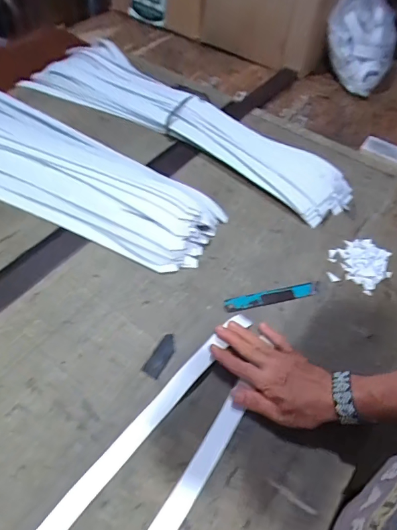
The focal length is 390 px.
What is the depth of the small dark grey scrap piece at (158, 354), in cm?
54.8
